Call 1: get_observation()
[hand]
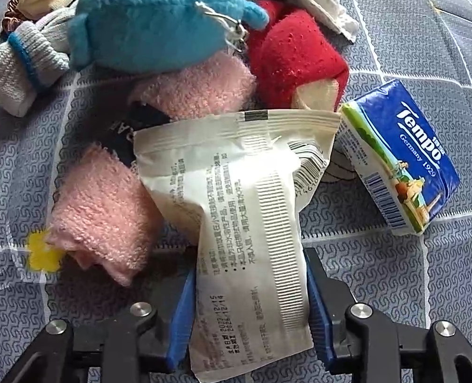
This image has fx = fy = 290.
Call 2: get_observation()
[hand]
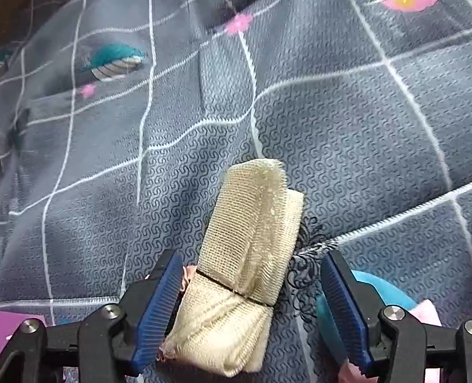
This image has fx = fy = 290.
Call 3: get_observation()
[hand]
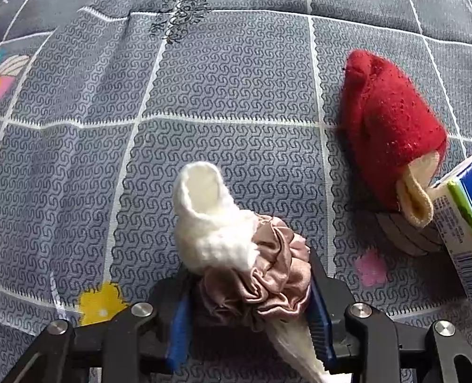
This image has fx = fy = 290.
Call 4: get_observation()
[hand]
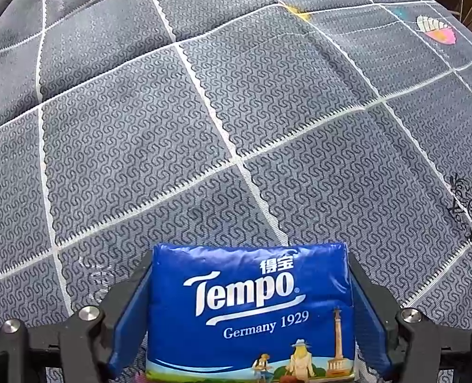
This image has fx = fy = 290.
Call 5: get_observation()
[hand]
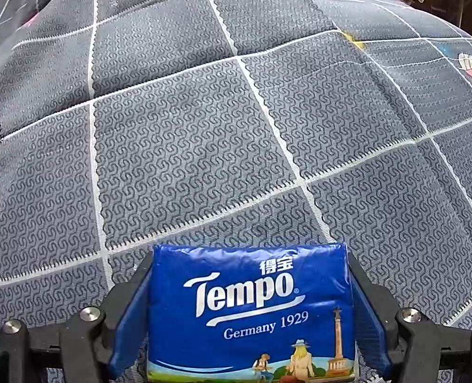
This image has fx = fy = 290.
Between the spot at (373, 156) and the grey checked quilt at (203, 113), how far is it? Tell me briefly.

approx 10.4 cm

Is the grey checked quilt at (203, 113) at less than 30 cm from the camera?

Yes.

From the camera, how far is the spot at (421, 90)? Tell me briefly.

The depth is 18.9 cm.

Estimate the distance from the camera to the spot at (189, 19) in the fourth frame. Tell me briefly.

It's 19.2 cm away.

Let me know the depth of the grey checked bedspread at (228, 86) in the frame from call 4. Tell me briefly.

About 16.9 cm from the camera.

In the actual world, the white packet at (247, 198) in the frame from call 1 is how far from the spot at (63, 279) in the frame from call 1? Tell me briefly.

Roughly 11.2 cm in a straight line.

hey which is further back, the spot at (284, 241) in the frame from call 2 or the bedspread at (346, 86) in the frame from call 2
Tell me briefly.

Farther: the bedspread at (346, 86) in the frame from call 2

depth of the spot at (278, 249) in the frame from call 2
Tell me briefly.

13.5 cm.

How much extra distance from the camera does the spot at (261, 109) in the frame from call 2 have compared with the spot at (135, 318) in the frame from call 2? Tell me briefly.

10.4 cm.

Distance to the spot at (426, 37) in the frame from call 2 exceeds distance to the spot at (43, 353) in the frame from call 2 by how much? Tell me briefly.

Looks like 9.9 cm.

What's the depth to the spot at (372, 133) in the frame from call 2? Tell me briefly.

Somewhere near 16.1 cm.

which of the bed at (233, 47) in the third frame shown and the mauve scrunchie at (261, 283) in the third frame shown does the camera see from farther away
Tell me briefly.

The bed lies farther out.

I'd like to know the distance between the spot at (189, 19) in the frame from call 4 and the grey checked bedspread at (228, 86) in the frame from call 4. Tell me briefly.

About 7.8 cm, straight-line.

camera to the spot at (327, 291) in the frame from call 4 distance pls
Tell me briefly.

9.2 cm.

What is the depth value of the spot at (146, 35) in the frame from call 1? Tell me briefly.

I'd say 8.7 cm.

